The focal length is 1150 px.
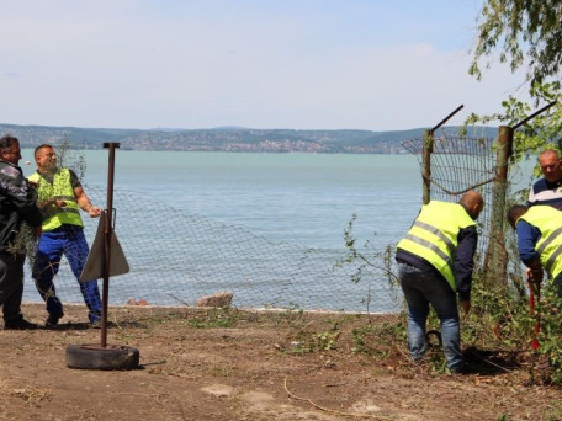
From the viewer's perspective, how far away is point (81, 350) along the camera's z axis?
9.20 m

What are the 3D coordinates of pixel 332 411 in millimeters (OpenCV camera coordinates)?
(354, 1397, 7984)

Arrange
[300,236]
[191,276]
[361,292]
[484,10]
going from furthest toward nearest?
[300,236]
[191,276]
[361,292]
[484,10]

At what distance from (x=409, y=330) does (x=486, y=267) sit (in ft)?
5.85

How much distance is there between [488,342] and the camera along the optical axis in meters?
10.3

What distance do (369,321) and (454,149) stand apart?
6.56 ft

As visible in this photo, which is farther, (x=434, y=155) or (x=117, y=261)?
(x=434, y=155)

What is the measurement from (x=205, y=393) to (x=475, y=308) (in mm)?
3240

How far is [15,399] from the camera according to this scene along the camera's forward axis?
7.99m

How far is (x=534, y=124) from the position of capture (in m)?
12.7

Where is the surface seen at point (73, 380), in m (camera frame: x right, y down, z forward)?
(-1.58, 1.30, 8.73)

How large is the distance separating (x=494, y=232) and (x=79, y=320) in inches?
177

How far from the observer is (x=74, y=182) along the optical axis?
11.3m

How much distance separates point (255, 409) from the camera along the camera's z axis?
7.99 metres

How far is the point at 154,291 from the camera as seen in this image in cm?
1914

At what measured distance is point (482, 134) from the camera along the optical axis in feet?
38.9

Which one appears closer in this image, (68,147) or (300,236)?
(68,147)

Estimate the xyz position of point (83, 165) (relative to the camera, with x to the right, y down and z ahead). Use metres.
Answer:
(-2.00, -0.46, 11.62)

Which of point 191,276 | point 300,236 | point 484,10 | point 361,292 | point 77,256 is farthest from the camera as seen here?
point 300,236

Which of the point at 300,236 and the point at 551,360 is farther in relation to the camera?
the point at 300,236

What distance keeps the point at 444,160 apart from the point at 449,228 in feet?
8.39

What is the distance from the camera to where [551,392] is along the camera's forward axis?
880cm

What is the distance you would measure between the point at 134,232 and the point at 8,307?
750 inches
